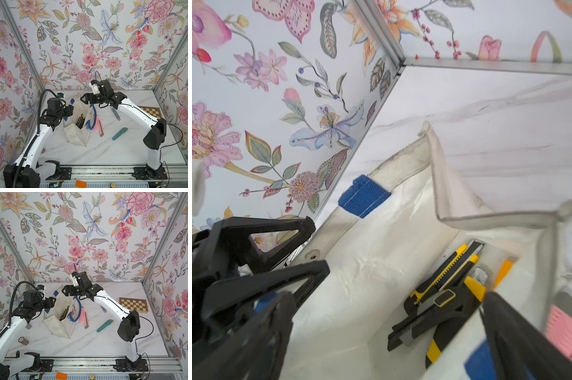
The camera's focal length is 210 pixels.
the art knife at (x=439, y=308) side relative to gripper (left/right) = right
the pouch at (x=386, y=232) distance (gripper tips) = 16 centimeters
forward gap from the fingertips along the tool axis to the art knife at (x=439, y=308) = 12 centimeters
